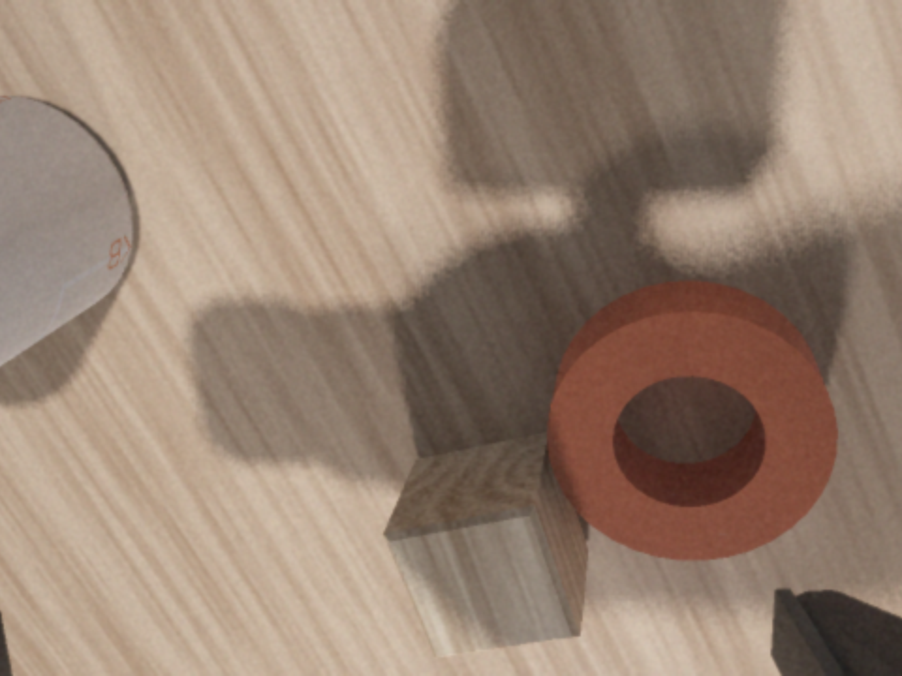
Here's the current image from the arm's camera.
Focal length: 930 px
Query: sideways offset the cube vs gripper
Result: 13 mm right
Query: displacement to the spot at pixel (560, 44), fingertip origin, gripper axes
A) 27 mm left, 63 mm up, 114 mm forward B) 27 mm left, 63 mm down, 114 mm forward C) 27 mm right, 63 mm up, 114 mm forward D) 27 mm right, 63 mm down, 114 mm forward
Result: C
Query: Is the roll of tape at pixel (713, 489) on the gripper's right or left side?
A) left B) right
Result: B
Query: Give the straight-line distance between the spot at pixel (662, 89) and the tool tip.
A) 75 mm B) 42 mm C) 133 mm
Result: C
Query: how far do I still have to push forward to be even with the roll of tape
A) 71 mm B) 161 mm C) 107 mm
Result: C
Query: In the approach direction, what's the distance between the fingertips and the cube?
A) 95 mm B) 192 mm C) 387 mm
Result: A
